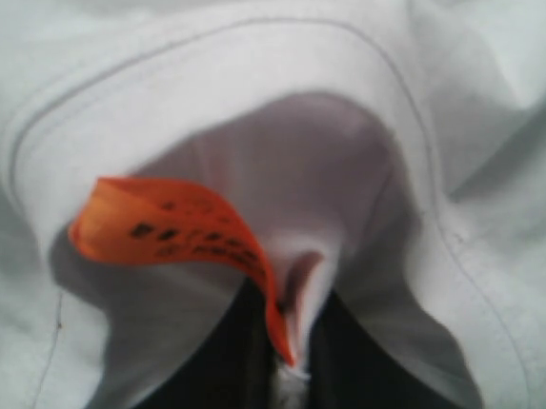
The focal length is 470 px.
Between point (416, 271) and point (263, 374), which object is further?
point (416, 271)

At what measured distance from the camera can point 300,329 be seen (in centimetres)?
8.9

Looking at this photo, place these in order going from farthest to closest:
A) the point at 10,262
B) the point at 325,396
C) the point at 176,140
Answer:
the point at 10,262 → the point at 176,140 → the point at 325,396

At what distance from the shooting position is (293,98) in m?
0.102

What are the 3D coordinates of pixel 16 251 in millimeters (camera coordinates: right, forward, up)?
(-66, 124, -12)

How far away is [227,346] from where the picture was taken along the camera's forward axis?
0.082 metres

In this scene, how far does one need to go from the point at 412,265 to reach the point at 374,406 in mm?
62

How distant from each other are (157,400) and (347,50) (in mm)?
79

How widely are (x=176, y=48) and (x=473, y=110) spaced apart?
0.238 feet

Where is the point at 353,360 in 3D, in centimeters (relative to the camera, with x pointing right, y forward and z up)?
(1.3, 7.7, -2.5)

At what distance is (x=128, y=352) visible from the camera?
0.131 meters

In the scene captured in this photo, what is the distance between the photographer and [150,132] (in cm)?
10.1

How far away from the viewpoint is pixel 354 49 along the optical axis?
4.13 inches

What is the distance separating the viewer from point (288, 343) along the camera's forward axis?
0.306 ft

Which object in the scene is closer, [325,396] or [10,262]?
[325,396]

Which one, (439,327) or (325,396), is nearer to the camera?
(325,396)

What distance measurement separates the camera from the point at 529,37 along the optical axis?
0.374ft

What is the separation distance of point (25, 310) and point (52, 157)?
0.050 metres

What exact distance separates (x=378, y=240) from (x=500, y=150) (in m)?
0.039

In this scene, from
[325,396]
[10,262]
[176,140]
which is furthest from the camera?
[10,262]

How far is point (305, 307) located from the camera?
95mm

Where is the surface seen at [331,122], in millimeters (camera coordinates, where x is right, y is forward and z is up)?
(13, 106, 19)

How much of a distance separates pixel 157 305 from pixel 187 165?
44mm
